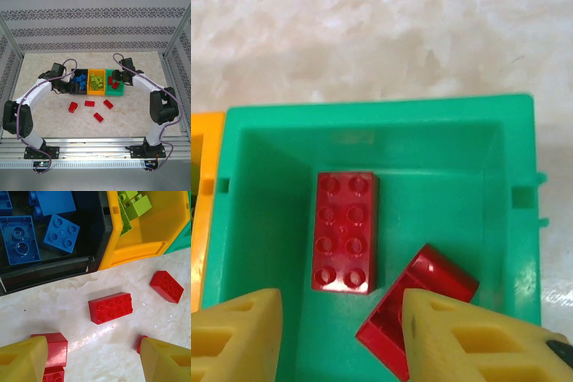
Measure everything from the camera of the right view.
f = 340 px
Based on this wrist cam shot, is the green bin at column 445, row 138 left of where the TCP is now? -> no
Based on this wrist cam shot, is the tilted red brick at column 427, row 280 left of where the TCP is now? -> no
Does the TCP fall short of the green bin at column 445, row 138 after 1 inch along its heading? -> yes
Under 2 inches from my fingertips to the flat red brick at column 347, row 231? -> no
